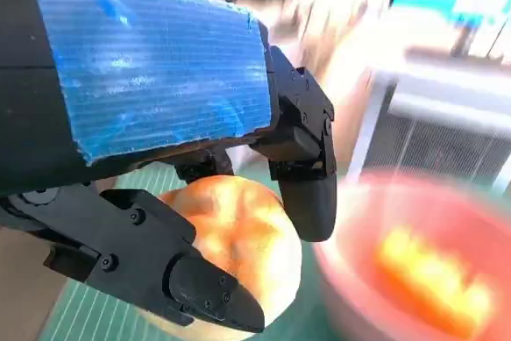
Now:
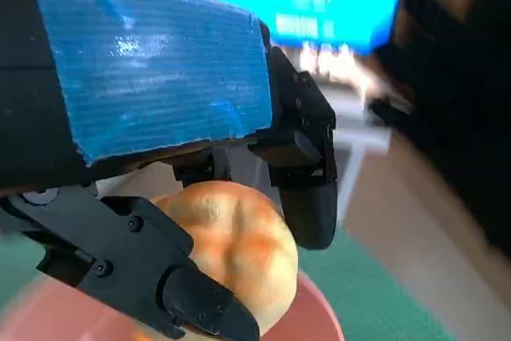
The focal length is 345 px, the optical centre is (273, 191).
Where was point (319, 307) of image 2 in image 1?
out of view
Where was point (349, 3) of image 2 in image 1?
out of view
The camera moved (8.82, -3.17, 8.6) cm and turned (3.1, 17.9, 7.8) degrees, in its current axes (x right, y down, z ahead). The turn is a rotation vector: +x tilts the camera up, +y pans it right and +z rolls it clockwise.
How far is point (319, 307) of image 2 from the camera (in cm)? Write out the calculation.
In image 1: out of view, so can't triangulate
Depth by eye ≈ 24.0 cm
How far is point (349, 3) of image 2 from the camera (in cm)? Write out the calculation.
In image 1: out of view, so can't triangulate
Depth by eye ≈ 101.9 cm
